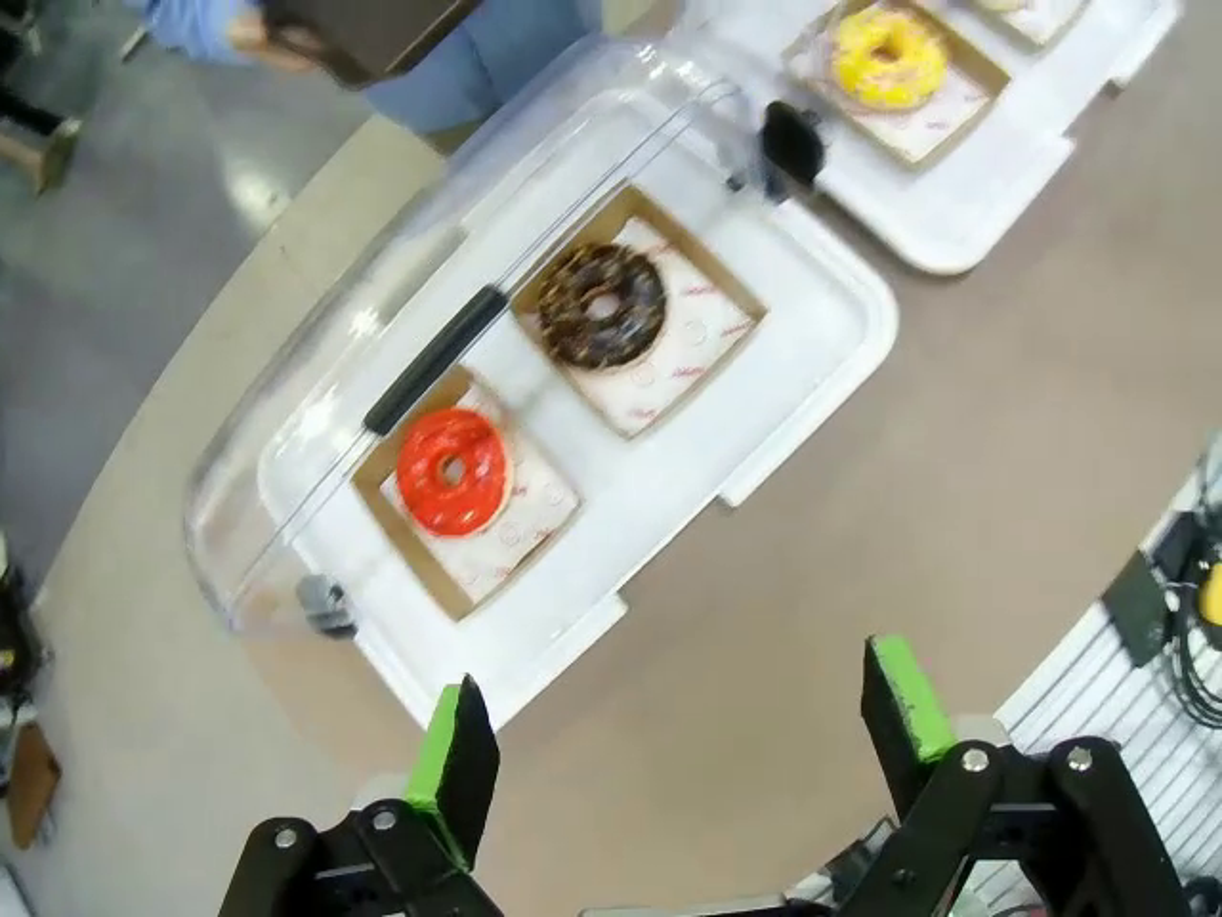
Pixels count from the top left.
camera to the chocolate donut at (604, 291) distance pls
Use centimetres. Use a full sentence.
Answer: The distance between the lens and the chocolate donut at (604, 291) is 47 centimetres.
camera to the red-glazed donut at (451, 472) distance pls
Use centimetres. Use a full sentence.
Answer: The distance between the lens and the red-glazed donut at (451, 472) is 50 centimetres.
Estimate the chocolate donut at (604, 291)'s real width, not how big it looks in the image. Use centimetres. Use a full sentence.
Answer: The span of the chocolate donut at (604, 291) from edge to edge is 9 centimetres.
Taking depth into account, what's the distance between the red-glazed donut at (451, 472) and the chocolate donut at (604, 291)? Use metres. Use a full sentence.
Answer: As the crow flies, the red-glazed donut at (451, 472) to the chocolate donut at (604, 291) is 0.17 metres.
